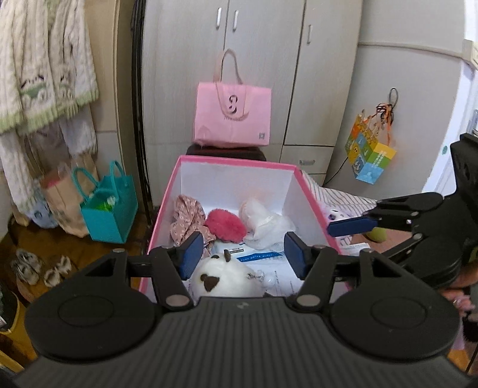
### What width must the gripper clear to close on the red pompom at (x=224, y=224) in mm?
about 41 millimetres

### What is the real-world size of the red pompom at (x=224, y=224) at its longest in mm?
about 60 millimetres

### Which is the more distant of the pink paper bag at (x=233, y=115) and the red pompom at (x=224, y=224)?
the pink paper bag

